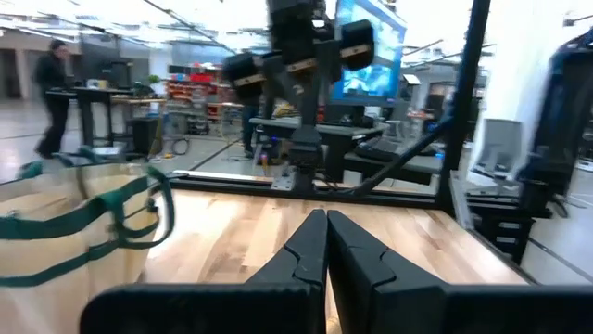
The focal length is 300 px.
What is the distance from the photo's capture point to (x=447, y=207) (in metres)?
0.656

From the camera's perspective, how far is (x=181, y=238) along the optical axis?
46.1 cm

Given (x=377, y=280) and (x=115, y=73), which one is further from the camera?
(x=115, y=73)

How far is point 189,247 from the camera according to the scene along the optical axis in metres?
0.445

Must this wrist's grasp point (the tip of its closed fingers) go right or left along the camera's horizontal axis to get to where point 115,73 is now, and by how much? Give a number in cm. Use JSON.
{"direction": "left", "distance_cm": 232.8}

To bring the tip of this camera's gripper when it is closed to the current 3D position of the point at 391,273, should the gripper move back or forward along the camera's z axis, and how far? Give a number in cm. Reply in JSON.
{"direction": "back", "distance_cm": 4.8}

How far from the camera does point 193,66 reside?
4298 mm

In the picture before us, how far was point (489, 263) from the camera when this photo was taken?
1.476 ft

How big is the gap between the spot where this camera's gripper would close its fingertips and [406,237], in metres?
0.444

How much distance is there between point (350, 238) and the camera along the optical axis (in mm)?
81

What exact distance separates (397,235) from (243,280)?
276 millimetres

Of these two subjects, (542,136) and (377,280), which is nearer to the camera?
(377,280)

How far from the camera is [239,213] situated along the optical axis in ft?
1.807

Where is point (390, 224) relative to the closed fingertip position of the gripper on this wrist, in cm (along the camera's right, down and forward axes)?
(15.7, 8.0, 43.8)

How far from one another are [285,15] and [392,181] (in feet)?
1.707

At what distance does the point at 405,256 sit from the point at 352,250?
0.423 metres

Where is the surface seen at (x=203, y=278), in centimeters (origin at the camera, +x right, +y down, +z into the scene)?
(-12.1, 13.8, 37.9)

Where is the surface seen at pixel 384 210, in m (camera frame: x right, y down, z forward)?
(0.171, 0.081, 0.604)

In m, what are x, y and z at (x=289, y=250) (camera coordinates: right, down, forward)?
(-0.002, 0.020, 0.072)

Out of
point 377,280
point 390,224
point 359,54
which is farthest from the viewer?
point 390,224

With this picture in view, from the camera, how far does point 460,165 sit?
727 millimetres

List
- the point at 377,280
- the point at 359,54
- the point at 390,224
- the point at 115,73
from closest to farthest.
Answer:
the point at 377,280, the point at 359,54, the point at 390,224, the point at 115,73

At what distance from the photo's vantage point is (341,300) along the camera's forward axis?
84 millimetres

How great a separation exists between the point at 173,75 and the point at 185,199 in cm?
427.3

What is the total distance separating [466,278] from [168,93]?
4.636 metres

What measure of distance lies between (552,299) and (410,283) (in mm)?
25

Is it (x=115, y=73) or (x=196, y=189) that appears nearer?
(x=196, y=189)
